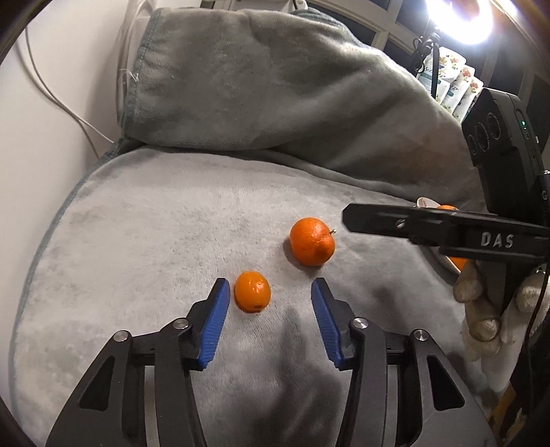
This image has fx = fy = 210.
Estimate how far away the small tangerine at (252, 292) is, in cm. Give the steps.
True size ≈ 2.9 cm
Opposite edges: (252, 271), (252, 313)
Apparent size = 313 - 271 = 42 px
Depth = focal length * true size / apparent size = 210 * 2.9 / 42 = 14.5 cm
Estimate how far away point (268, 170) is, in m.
0.260
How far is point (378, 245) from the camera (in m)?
0.224
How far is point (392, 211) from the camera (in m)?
0.110
